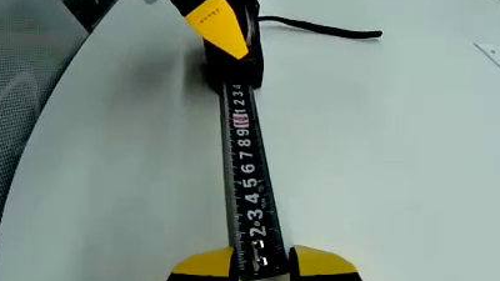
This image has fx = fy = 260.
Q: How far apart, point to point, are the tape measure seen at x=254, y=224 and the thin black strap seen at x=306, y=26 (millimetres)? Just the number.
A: 239
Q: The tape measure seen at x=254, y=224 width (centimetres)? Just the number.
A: 2.4
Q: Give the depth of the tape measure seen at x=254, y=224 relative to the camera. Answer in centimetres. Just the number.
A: 12.2
